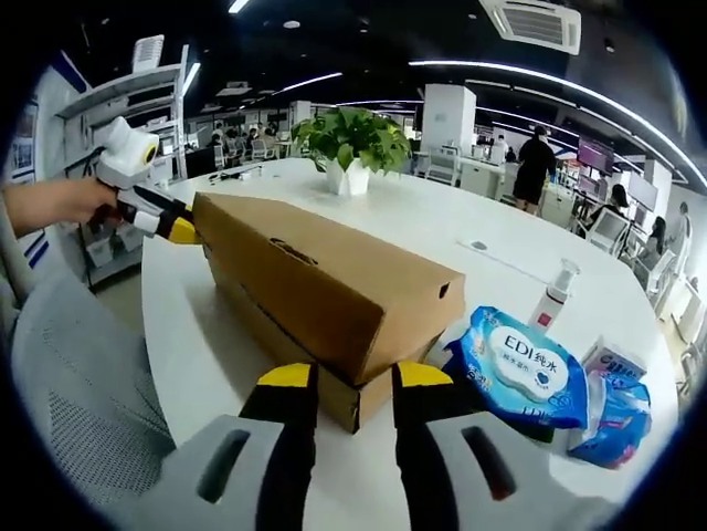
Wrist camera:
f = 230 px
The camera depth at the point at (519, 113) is 3.95 m.
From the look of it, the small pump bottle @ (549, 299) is 0.19 m from the camera.
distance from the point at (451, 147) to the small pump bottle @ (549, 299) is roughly 5.12 m
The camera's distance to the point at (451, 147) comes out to 4.26 m.
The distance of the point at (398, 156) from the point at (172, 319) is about 0.68 m.
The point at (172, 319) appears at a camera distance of 0.24 m.
